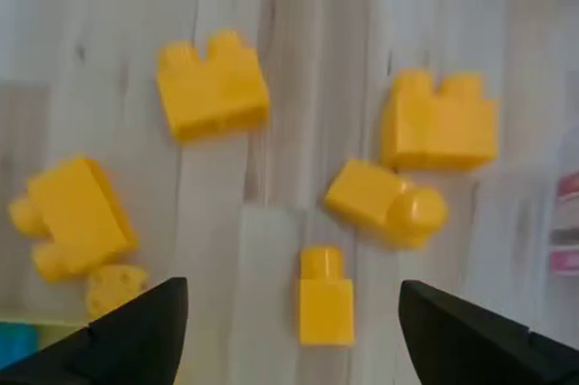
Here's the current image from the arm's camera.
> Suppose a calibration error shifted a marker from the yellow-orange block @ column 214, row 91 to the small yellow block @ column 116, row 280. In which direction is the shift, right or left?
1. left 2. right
1. left
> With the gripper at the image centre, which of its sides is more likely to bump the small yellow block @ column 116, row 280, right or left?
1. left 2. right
1. left
